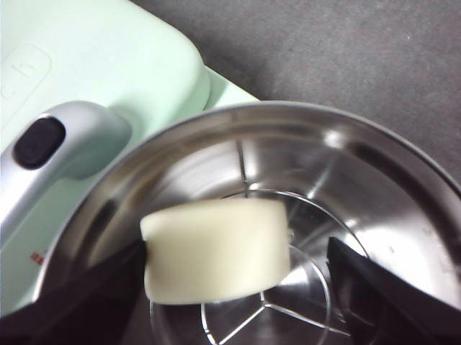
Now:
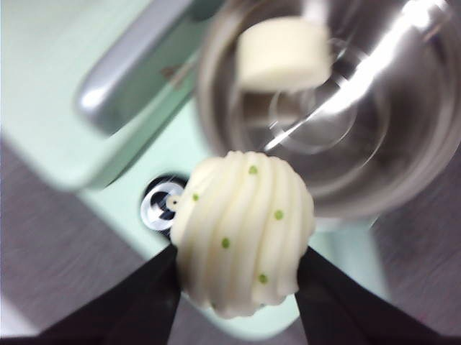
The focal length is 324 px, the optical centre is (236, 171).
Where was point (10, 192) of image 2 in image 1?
out of view
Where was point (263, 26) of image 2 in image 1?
[163, 215]
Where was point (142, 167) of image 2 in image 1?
out of view
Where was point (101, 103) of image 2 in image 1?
out of view
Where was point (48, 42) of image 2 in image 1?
out of view
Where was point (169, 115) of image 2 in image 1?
hidden
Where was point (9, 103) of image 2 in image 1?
out of view
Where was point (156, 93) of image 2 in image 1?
[26, 291]
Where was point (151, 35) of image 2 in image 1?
out of view
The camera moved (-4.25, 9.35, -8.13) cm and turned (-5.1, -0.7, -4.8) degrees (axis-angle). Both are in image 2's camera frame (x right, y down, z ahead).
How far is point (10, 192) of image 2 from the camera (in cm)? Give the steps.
Match in image 1: out of view, so can't triangulate
Depth by eye ~ 33.0 cm
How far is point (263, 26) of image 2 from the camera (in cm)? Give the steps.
Match in image 1: (163, 215)
Lens distortion: small
Without the rotation = (163, 215) rotated by (5.1, 0.7, 4.8) degrees = (165, 180)
Disparity in y = 180 - 26 = 154 px
Pixels from centre = 180 - 171 = 9 px
Depth = (focal length * move down - pixels from centre * move ahead) / disparity = (324 * 9.35 - 9 * (-8.13)) / 154 = (3029.4 - (-73.17)) / 154 = 3102.57 / 154 = 20.1 cm
